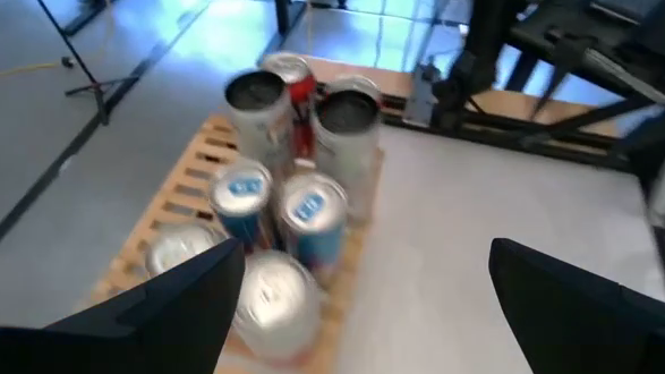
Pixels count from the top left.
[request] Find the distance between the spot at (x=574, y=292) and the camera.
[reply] 7.2 cm
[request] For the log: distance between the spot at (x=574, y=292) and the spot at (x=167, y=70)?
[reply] 233.4 cm
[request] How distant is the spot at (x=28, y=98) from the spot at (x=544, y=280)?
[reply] 255.6 cm
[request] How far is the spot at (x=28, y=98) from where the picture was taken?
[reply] 194.1 cm
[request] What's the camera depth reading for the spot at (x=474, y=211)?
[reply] 63.1 cm
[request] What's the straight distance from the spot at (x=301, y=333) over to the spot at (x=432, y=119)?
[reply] 57.6 cm
